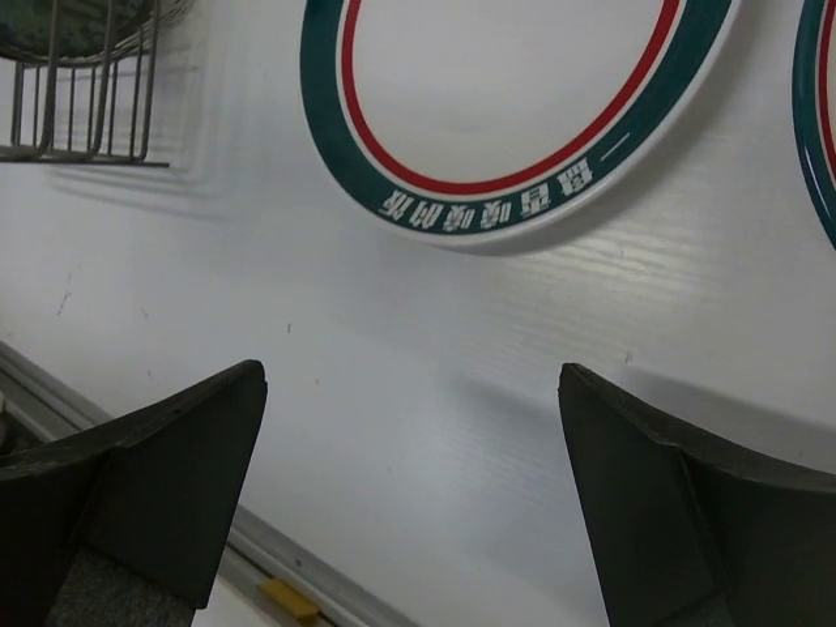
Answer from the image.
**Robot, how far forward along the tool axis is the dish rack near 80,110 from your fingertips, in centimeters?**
Roughly 28.7cm ahead of the tips.

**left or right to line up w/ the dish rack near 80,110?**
Left, as far as I can tell.

